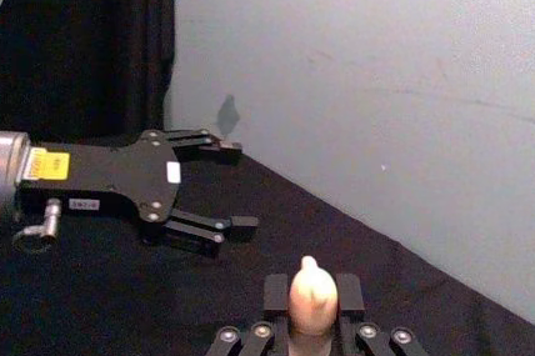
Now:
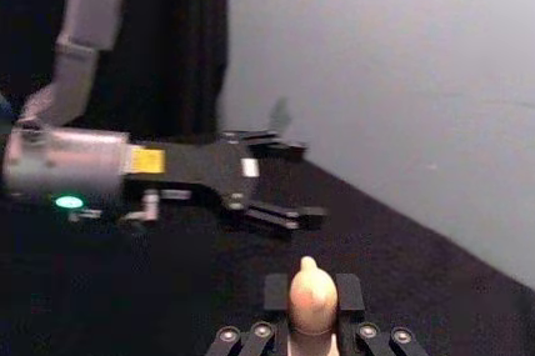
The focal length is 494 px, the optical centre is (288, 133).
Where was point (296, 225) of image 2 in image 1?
[222, 238]
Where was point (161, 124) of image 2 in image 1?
[103, 123]
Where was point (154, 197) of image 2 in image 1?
[56, 209]
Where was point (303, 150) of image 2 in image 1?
[237, 152]
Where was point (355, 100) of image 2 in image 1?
[304, 98]
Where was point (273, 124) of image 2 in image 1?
[220, 123]
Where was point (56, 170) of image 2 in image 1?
out of view
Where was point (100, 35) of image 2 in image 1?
out of view
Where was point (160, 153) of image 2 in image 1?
[66, 156]
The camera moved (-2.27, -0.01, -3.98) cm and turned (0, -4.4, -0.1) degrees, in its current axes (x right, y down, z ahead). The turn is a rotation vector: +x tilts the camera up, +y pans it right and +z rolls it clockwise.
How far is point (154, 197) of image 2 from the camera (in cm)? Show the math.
Same point in image 1: (56, 209)
Lens distortion: small
Corrected for the turn = (56, 209) rotated by (0, 4.4, 0.1) degrees = (101, 206)
Shift in x = 101 - 154 = -53 px
Pixels from centre = 101 - 288 = -187 px
Depth = (focal length * move right - pixels from centre * move ahead) / shift = (494 * (-2.27) - (-187) * (-3.98)) / (-53) = (-1121.38 - 744.26) / (-53) = -1865.64 / (-53) = 35.2 cm
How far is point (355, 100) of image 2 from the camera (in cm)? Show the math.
Same point in image 1: (304, 98)
Lens distortion: small
Corrected for the turn = (304, 98) rotated by (0, 4.4, 0.1) degrees = (342, 98)
Shift in x = 342 - 355 = -13 px
Pixels from centre = 342 - 288 = 54 px
Depth = (focal length * move right - pixels from centre * move ahead) / shift = (494 * (-2.27) - 54 * (-3.98)) / (-13) = (-1121.38 - (-214.92)) / (-13) = -906.46 / (-13) = 69.7 cm
